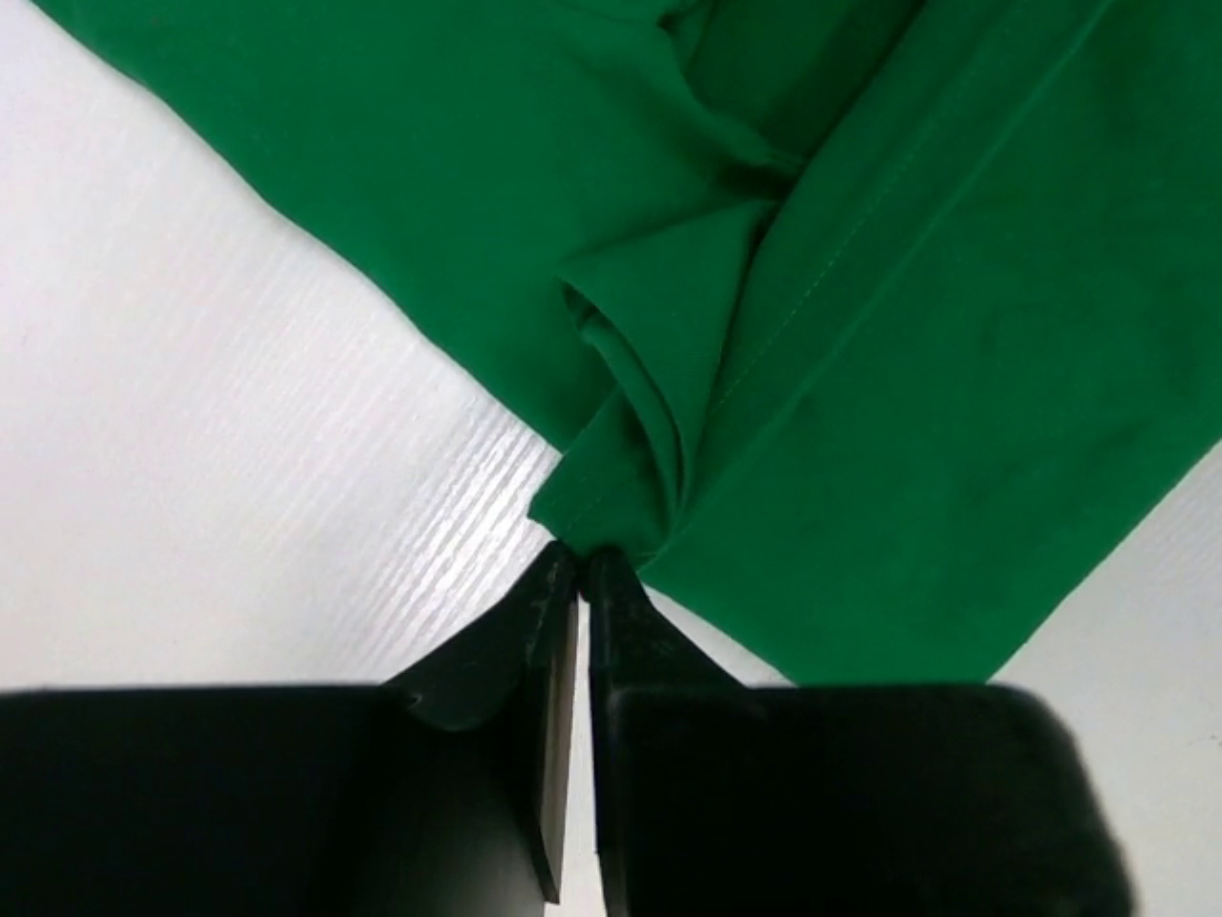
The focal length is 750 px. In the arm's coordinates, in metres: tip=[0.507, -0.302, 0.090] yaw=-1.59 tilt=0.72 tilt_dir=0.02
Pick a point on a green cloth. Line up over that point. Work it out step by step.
Green cloth: pixel (846, 281)
Where the gripper would land: (590, 536)
Offset right in the picture: about 0.060 m
Offset up in the picture: about 0.055 m
Picture right, in the arm's axes = (cos(yaw), sin(yaw)) = (cos(-1.59), sin(-1.59)) = (-0.019, -1.000)
Picture up, in the arm's axes = (-sin(yaw), cos(yaw)) = (1.000, -0.019)
Move = offset right * picture right + offset up * picture up = 0.060 * (-0.019, -1.000) + 0.055 * (1.000, -0.019) = (0.054, -0.061) m
Goal = tip + move = (0.507, -0.302) + (0.054, -0.061) = (0.561, -0.363) m
Length of the move = sqrt(0.054^2 + (-0.061)^2) = 0.081 m
Already lined up (within 0.02 m)? 0.081 >= 0.02, so no
